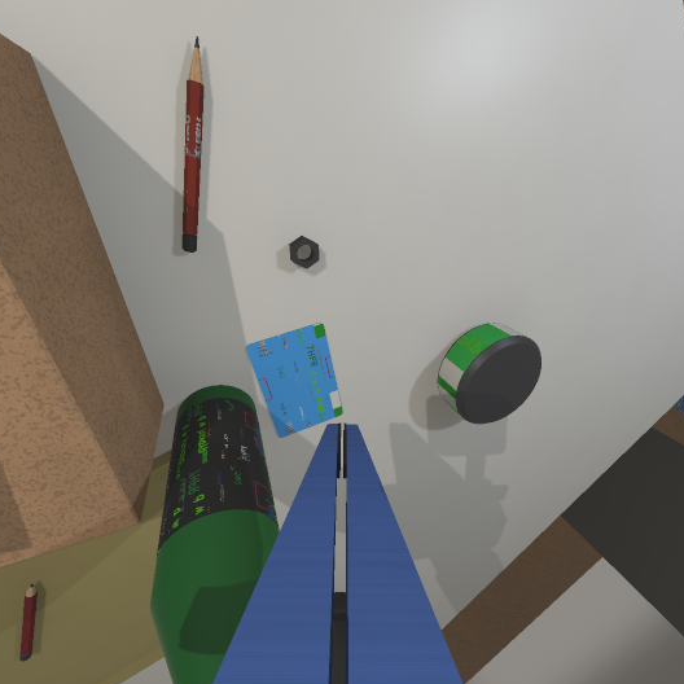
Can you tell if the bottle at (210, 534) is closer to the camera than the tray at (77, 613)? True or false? True
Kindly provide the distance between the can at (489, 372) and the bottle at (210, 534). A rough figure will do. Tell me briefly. About 21 cm, straight-line.
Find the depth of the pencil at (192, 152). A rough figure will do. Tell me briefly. The pencil at (192, 152) sits about 16 cm away.
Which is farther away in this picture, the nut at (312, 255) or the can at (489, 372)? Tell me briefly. I'd go with the can.
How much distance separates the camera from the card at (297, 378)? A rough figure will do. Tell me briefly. The card at (297, 378) sits about 24 cm away.
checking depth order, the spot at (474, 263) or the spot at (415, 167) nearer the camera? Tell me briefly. The spot at (415, 167) sits closer.
